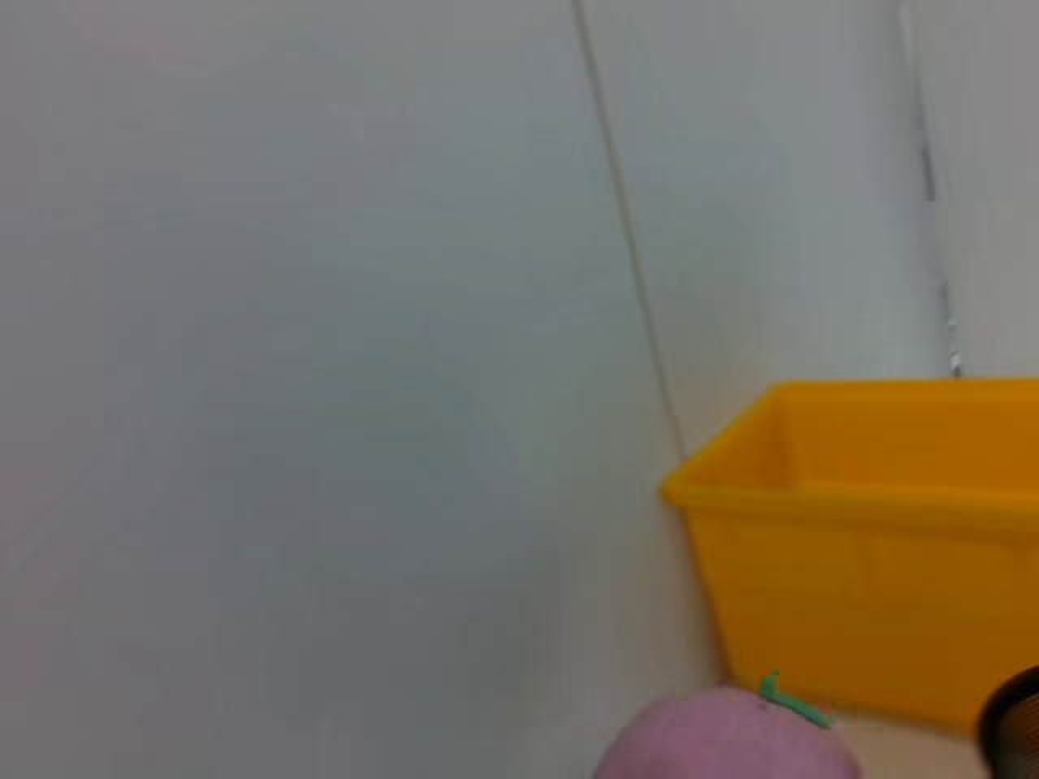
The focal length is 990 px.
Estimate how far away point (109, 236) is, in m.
0.265
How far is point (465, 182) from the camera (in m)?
0.373
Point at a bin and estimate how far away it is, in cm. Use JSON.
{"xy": [864, 512], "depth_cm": 41.1}
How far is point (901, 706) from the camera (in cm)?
44.9
